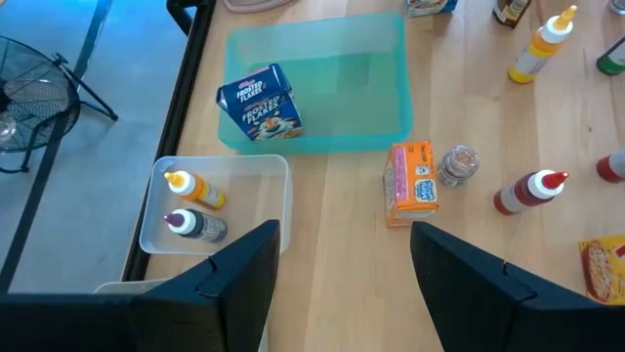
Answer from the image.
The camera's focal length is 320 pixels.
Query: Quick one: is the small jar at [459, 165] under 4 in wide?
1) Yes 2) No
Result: 1) Yes
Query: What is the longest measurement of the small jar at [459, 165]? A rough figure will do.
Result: 2 in.
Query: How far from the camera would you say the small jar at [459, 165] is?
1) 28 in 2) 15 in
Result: 2) 15 in
